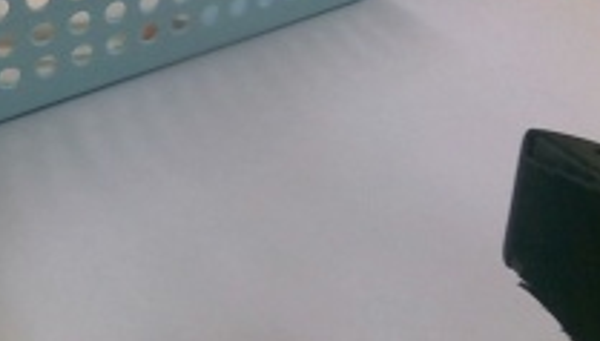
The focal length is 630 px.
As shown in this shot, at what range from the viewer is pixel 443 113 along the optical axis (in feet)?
0.912

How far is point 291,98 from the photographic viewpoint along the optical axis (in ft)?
0.889

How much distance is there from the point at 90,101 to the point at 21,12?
0.187ft

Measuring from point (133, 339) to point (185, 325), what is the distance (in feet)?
0.053

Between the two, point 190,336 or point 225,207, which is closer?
point 190,336

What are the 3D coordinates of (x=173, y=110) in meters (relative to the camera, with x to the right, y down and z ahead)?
(-0.053, -0.025, 0.254)

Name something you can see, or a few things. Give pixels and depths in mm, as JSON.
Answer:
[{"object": "basket", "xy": [50, 44], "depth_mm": 218}]

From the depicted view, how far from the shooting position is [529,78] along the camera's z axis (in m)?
0.303

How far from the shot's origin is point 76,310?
0.188 metres

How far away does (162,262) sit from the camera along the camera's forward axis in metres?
0.205

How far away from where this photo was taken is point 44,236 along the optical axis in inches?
7.99

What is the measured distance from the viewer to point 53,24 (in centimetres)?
21.2

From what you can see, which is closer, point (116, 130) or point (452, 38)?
point (116, 130)

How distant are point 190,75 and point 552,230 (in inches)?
8.17

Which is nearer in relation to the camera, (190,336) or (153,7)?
(190,336)

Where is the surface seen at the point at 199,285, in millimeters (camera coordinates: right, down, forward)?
(-33, 37, 202)

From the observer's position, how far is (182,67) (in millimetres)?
274

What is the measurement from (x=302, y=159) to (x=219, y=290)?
2.66 inches
